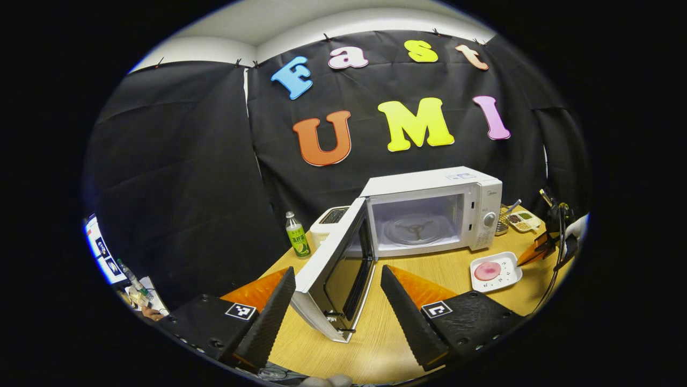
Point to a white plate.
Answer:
(497, 271)

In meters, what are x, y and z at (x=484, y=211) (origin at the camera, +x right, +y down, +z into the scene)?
(0.380, 0.046, 0.345)

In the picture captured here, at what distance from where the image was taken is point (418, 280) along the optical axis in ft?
0.359

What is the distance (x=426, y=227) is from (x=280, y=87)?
105.3 cm

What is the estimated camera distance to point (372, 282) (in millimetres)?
405

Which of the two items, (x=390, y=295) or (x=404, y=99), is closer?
(x=390, y=295)

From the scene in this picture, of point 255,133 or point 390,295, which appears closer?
point 390,295

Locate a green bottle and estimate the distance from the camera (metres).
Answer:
(298, 235), 0.548 metres

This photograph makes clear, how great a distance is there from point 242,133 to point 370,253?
2.928 feet

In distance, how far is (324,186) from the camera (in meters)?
0.853

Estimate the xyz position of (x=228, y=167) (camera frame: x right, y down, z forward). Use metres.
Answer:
(-0.576, -0.164, 0.712)

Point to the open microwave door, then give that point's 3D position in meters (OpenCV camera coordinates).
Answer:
[335, 268], at (-0.011, 0.112, 0.217)

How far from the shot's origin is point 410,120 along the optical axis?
71.3 centimetres

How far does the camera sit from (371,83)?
68.7 cm

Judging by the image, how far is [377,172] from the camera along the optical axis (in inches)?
31.93

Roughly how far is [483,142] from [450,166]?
0.254 meters

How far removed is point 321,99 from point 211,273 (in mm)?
1176

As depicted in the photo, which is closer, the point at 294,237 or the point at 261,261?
the point at 294,237

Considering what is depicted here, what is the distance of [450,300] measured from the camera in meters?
0.068

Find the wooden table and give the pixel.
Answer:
(387, 334)

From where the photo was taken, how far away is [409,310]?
0.076 m
